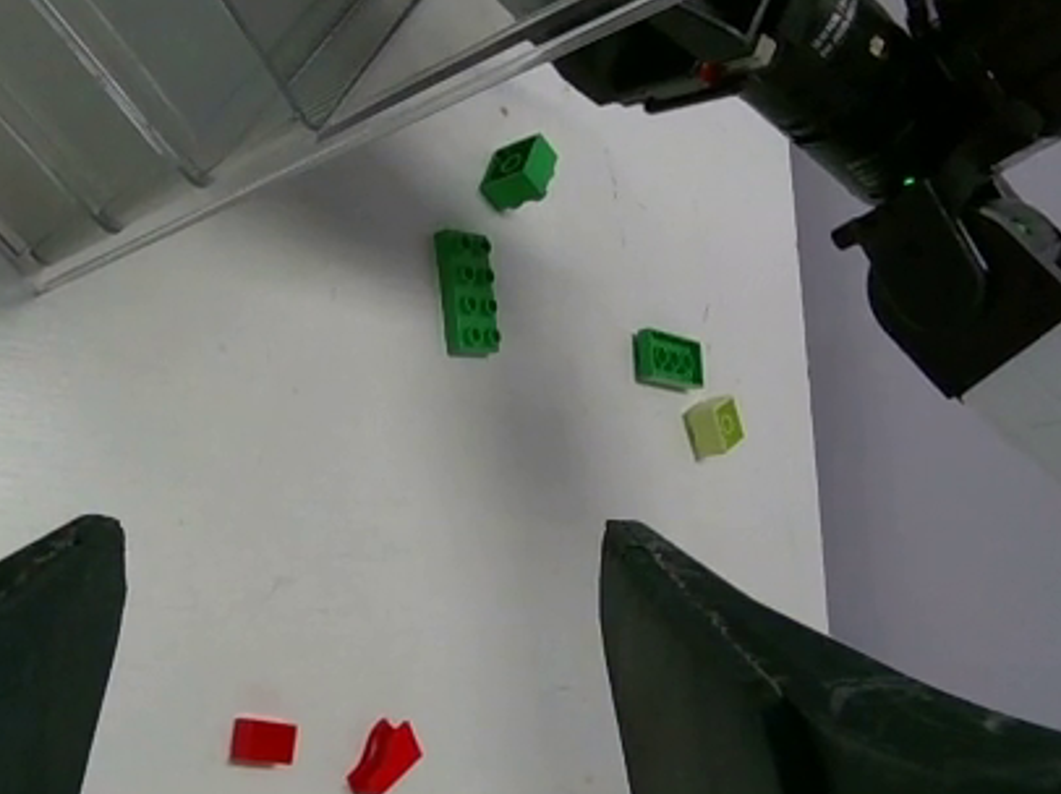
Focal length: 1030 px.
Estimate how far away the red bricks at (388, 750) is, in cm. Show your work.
Actual span ≈ 3.8 cm
Opposite edges: (349, 790), (412, 727)
Apparent span = √((412 − 349)² + (790 − 727)²) = 89 px
Depth = focal length × actual span / apparent span = 1030 × 3.8 / 89 = 44.0 cm
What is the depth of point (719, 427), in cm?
68.4
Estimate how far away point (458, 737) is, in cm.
49.5
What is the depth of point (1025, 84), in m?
0.359
